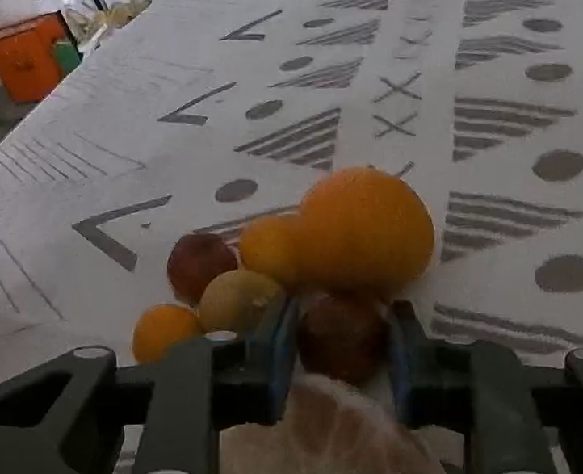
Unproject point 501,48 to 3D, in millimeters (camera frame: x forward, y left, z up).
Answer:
(244, -92, 82)

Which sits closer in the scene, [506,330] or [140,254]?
[506,330]

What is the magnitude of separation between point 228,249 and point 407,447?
9.7cm

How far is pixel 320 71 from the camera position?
11.37 inches

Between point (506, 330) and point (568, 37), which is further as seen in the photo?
point (568, 37)

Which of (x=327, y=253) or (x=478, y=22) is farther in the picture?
(x=478, y=22)

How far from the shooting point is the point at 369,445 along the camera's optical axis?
0.137 meters

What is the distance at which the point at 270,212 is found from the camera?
23.1cm

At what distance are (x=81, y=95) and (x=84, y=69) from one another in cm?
5.1

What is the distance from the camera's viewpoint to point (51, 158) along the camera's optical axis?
331 mm

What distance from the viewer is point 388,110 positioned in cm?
24.3

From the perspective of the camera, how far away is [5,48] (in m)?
2.255

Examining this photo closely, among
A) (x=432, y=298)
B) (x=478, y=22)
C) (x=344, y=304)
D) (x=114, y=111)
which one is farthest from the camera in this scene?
(x=114, y=111)

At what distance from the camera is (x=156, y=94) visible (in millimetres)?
344

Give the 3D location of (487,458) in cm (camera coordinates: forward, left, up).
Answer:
(6.4, -2.2, -2.6)

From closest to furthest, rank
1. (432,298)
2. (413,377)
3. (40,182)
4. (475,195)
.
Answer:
1. (413,377)
2. (432,298)
3. (475,195)
4. (40,182)

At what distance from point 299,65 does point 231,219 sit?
0.111 meters

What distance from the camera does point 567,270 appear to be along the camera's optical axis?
0.166m

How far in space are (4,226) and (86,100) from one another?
0.391ft

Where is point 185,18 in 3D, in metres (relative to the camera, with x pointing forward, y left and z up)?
(0.426, 0.082, 0.161)

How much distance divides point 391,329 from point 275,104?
0.579 ft

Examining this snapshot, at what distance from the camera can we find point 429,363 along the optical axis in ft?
0.325

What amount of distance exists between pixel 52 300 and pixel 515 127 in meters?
0.199
